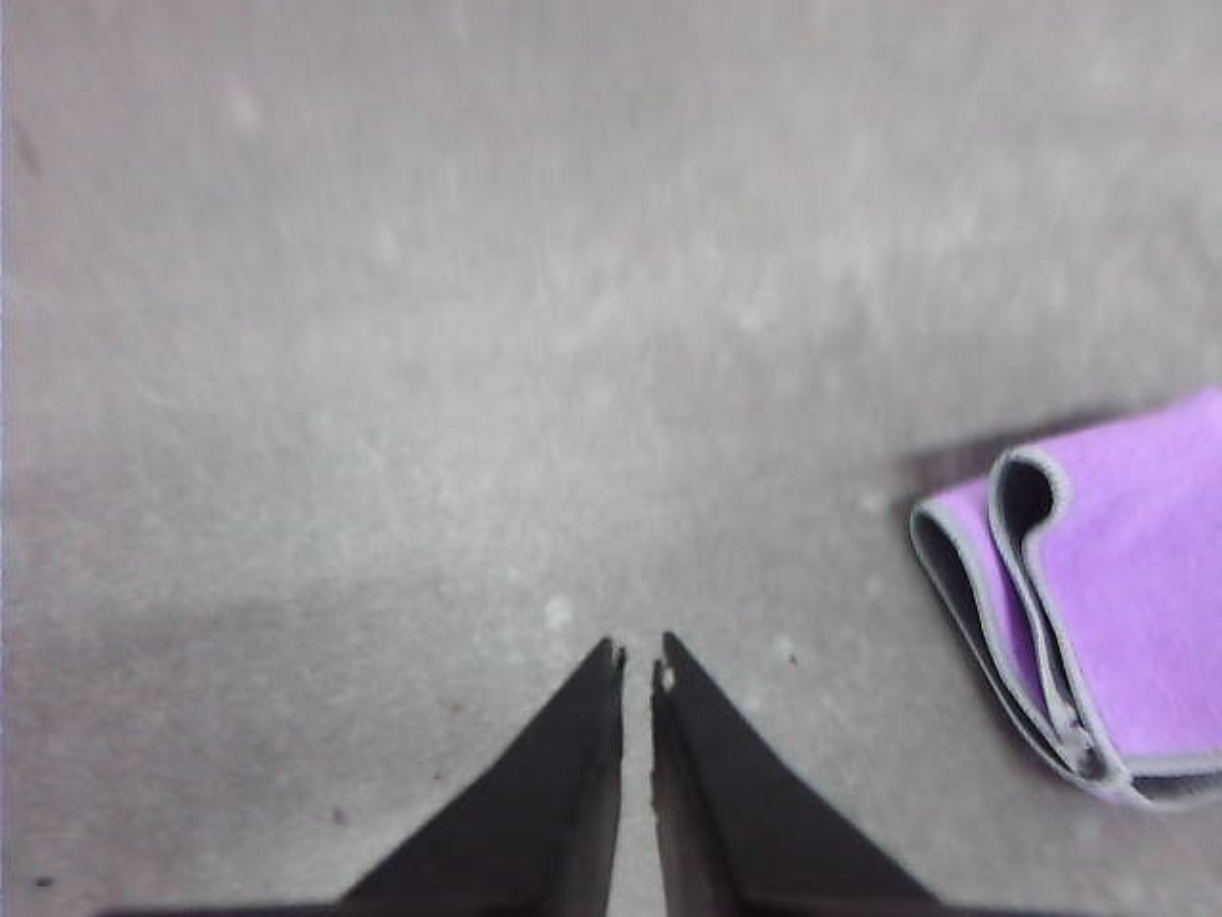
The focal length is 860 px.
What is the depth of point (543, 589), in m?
0.290
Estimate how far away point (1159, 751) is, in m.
0.282
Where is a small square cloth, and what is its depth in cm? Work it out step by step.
Location: (1072, 562)
Edge pixels: (1066, 434), (1066, 776)
Size in the image = 776 - 434 = 342 px
True size ~ 11.2 cm
Depth = focal length * true size / size in the image = 860 * 11.2 / 342 = 28.2 cm
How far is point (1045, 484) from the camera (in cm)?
30.9
